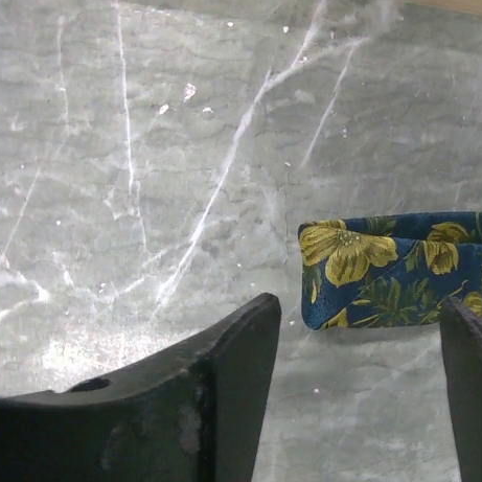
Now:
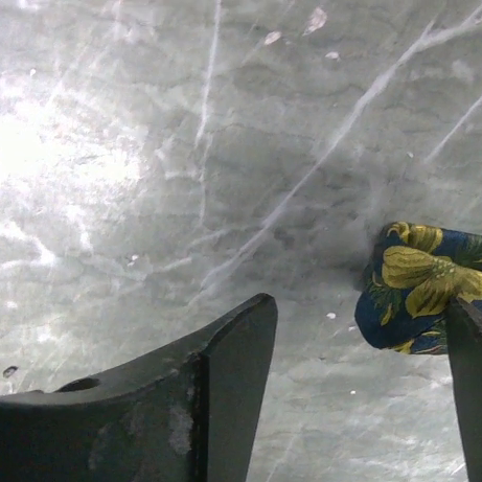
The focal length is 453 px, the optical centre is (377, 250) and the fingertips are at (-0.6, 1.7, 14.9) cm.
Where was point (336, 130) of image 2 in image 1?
[225, 159]
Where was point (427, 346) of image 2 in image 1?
[363, 316]
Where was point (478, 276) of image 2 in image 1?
[383, 239]
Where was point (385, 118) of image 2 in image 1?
[258, 142]
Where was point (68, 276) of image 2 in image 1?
[59, 308]
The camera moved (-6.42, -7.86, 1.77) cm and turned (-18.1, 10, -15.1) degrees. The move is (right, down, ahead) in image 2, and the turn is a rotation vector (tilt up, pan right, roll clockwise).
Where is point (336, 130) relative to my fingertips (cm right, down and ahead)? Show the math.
Match in image 1: (225, 159)
Lens distortion: small
Corrected for the turn = (225, 159) rotated by (18.1, -10, 15.1) degrees = (158, -80)
Shift in y = -80 - 130 = -210 px
Pixels from centre = -80 - 250 = -330 px
Depth = (focal length * move down - pixels from centre * move ahead) / shift = (453 * (-7.86) - (-330) * 1.77) / (-210) = (-3560.58 - (-584.1)) / (-210) = -2976.48 / (-210) = 14.2 cm
Right of the camera = (x - centre x) * depth / focal length = (336 - 377) * 14.2 / 453 = -1.3 cm
Down from the camera = (y - centre y) * depth / focal length = (130 - 250) * 14.2 / 453 = -3.8 cm
Offset = (right, down, depth) - fingertips = (-1.3, -3.8, 14.2) - (-0.6, 1.7, 14.9) = (-0.7, -5.5, -0.7) cm
Would closing now pinch that exact spot? no
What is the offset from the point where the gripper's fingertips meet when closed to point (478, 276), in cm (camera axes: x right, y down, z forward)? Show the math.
Match in image 1: (383, 239)
Lens distortion: small
Corrected for the turn = (383, 239) rotated by (18.1, -10, 15.1) degrees = (324, 81)
Shift in y = 81 - 276 = -195 px
Pixels from centre = 81 - 250 = -169 px
Depth = (focal length * move down - pixels from centre * move ahead) / shift = (453 * (-7.86) - (-169) * 1.77) / (-195) = (-3560.58 - (-299.13)) / (-195) = -3261.45 / (-195) = 16.7 cm
Right of the camera = (x - centre x) * depth / focal length = (478 - 377) * 16.7 / 453 = 3.7 cm
Down from the camera = (y - centre y) * depth / focal length = (276 - 250) * 16.7 / 453 = 1.0 cm
Offset = (right, down, depth) - fingertips = (3.7, 1.0, 16.7) - (-0.6, 1.7, 14.9) = (4.3, -0.7, 1.8) cm
Would closing now pinch that exact spot? no
